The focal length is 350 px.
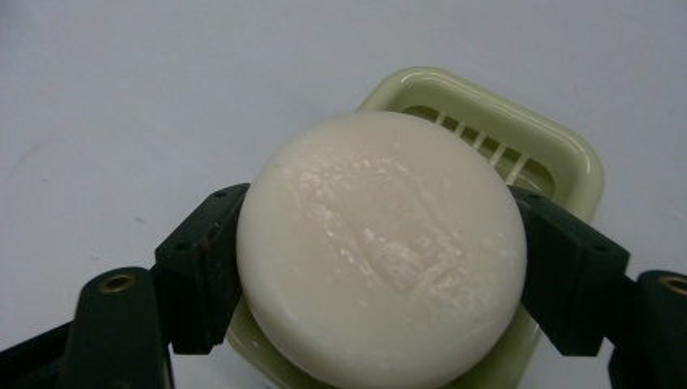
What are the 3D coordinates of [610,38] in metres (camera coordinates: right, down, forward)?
(0.141, -0.082, 0.184)

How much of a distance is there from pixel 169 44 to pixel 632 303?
0.229m

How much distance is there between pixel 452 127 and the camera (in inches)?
5.62

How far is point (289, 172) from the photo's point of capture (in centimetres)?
7.9

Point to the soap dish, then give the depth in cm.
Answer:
(558, 154), 12.2 cm

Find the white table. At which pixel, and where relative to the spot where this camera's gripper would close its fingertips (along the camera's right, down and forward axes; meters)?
(148, 106), offset (-0.108, -0.052, 0.067)

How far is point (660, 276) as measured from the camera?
0.211ft

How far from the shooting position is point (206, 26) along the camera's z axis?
7.97 inches

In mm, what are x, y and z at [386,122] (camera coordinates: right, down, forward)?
(10, -17, 84)

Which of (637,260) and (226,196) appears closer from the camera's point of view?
(226,196)

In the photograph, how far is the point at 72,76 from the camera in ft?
0.632

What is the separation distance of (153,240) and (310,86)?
0.338ft

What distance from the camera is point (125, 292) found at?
62mm

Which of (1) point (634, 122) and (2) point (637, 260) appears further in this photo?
(1) point (634, 122)

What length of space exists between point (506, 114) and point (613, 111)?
78 millimetres

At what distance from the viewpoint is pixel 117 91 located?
0.184 meters

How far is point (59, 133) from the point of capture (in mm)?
174

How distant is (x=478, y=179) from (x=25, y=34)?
0.271m

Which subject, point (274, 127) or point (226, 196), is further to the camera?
point (274, 127)
